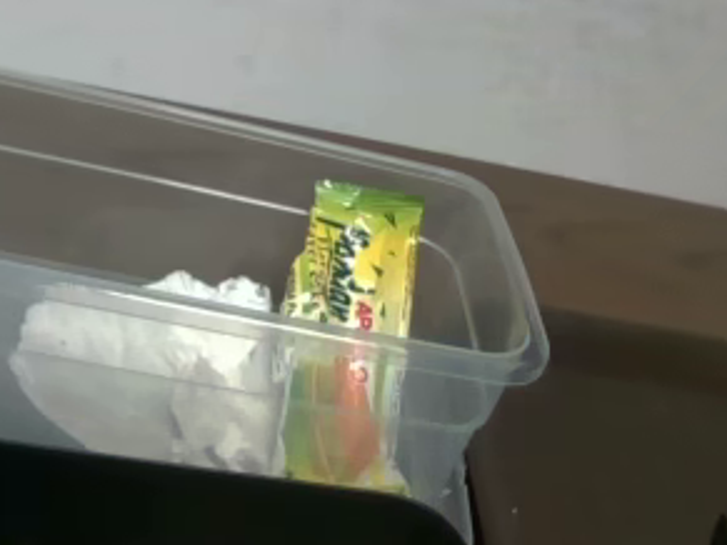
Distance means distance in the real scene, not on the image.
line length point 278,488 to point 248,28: 0.384 m
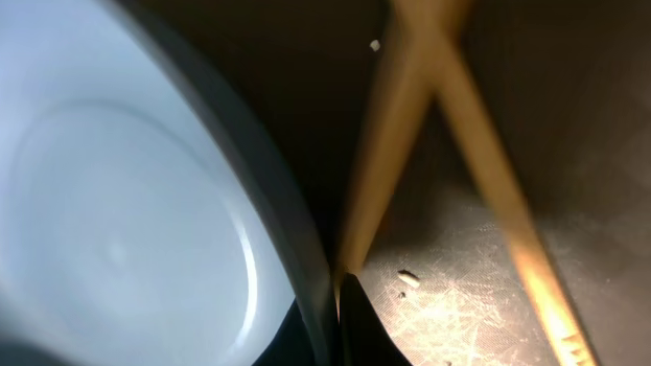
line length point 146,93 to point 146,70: 0.007 m
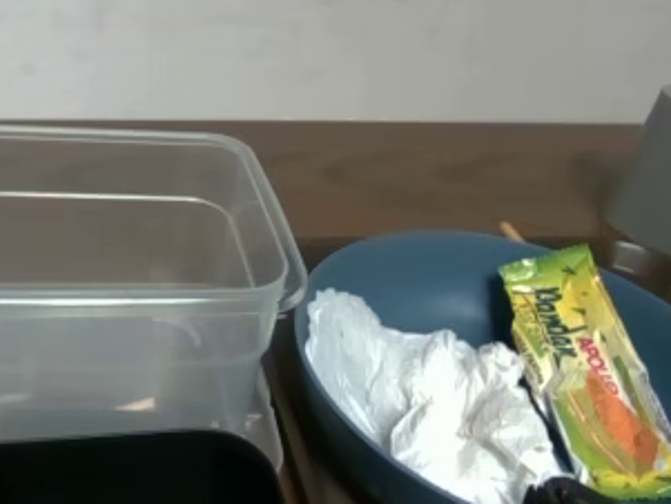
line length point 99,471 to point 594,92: 0.632 m
